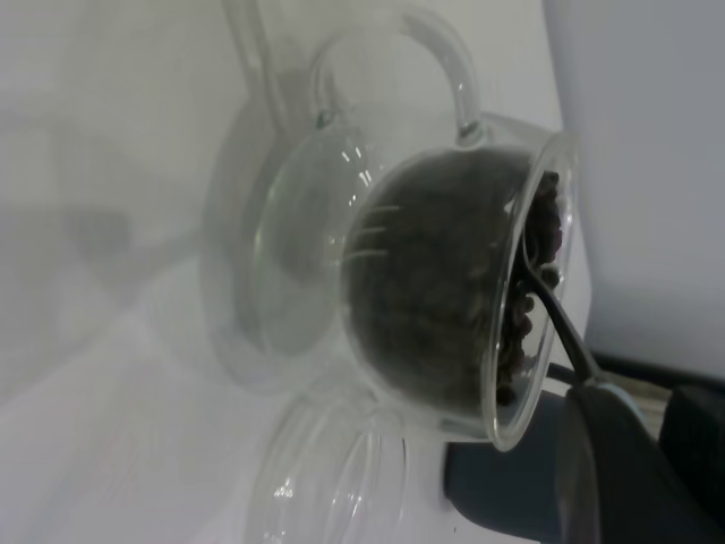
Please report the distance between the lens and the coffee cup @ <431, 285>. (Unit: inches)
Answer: 7.3 inches
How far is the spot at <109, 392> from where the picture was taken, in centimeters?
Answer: 16.8 centimeters
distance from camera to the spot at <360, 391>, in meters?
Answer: 0.298 meters
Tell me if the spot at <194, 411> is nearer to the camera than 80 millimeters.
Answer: No
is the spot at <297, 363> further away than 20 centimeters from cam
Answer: Yes
